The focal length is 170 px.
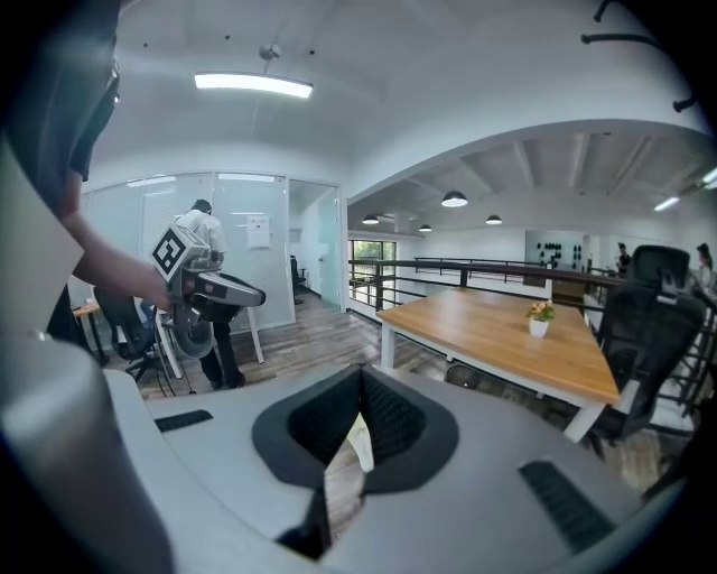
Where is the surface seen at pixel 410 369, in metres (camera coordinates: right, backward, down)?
(0.466, -1.461, 0.806)

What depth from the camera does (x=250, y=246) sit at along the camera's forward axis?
2.175 metres

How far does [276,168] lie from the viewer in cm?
214.7

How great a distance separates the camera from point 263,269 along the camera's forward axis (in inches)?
92.31

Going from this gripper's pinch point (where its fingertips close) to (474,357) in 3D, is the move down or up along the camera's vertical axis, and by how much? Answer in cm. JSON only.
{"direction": "down", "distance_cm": 19.4}

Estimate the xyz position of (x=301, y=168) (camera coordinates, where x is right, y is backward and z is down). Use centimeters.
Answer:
(-96.2, -236.3, -187.4)

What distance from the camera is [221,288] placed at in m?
0.210

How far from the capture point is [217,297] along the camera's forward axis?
211 millimetres

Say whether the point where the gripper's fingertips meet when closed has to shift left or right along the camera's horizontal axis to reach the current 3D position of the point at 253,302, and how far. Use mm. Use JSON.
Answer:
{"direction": "left", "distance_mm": 158}

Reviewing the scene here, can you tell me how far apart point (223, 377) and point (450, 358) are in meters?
2.151

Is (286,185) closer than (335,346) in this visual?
No

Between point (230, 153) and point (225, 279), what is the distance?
2.908m

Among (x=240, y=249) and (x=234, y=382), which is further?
(x=240, y=249)

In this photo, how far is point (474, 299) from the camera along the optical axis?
39.71 inches

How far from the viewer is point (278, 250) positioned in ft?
7.982

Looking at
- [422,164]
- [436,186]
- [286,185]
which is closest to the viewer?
[422,164]

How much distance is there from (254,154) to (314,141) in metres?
1.036

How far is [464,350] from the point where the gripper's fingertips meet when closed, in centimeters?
57.3

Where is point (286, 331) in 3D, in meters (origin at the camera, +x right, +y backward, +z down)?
(-1.115, -2.354, 0.709)

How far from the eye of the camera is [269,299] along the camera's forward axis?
2.444 metres

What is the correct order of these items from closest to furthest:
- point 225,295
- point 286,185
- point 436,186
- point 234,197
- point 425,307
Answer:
point 225,295
point 425,307
point 234,197
point 286,185
point 436,186

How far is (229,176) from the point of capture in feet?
5.914

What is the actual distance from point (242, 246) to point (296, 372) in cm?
187.9

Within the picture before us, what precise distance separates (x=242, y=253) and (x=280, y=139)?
1.917 m

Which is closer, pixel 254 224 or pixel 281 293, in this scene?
pixel 254 224

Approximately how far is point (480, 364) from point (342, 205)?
3.070m

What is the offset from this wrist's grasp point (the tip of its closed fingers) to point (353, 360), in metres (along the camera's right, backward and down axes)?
(-0.071, -1.546, 0.737)
